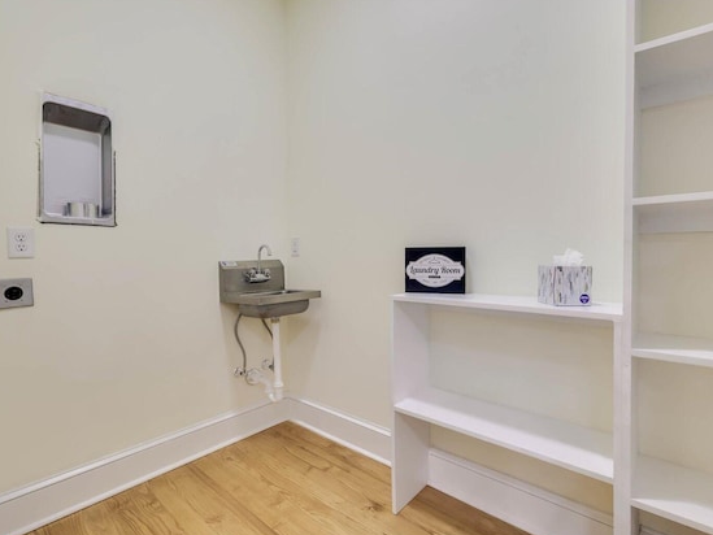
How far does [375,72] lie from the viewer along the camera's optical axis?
188 centimetres

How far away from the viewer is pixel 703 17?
1.10 m

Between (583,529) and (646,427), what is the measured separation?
0.43 m

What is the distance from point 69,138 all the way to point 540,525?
96.7 inches

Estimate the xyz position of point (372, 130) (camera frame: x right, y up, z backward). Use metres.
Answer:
(0.08, 0.71, -1.91)

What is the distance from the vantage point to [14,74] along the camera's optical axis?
1355mm

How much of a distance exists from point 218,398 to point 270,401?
0.36 metres

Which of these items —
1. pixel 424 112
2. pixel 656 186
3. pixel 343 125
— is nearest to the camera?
pixel 656 186

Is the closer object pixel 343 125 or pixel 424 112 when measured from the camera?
pixel 424 112

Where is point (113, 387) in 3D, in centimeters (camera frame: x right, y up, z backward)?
(-113, -56, -165)

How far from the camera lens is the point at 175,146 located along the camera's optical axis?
1.84 m

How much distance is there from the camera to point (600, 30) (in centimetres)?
127

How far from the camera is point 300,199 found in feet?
7.51

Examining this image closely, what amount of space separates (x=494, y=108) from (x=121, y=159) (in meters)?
1.66

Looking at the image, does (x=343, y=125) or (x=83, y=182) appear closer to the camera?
(x=83, y=182)

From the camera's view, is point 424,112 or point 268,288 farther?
point 268,288

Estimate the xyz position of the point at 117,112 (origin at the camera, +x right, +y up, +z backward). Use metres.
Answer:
(-1.10, 0.71, -1.63)

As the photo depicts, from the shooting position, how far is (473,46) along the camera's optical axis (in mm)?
1554

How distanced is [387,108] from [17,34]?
5.07ft

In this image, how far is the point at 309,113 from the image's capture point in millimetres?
2210

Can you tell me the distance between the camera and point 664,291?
1182 millimetres

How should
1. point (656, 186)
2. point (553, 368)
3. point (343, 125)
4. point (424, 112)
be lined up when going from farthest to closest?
point (343, 125) → point (424, 112) → point (553, 368) → point (656, 186)

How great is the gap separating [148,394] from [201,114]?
147 cm
